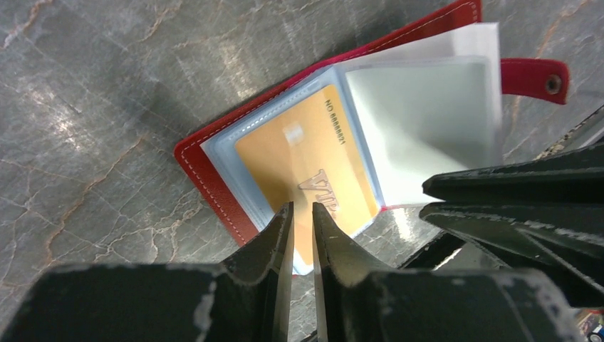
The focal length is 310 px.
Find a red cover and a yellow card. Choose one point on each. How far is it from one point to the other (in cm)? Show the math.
Red cover: pixel (533, 78), depth: about 13.6 cm
Yellow card: pixel (298, 152), depth: about 14.5 cm
Gap across the image: about 11.0 cm
Depth gap = 14.5 - 13.6 = 0.9 cm
Distance = sqrt(gap across the image^2 + depth gap^2) = sqrt(11.0^2 + 0.9^2) = 11.0 cm
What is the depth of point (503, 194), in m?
0.13
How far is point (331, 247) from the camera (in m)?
0.09
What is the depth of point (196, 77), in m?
0.12
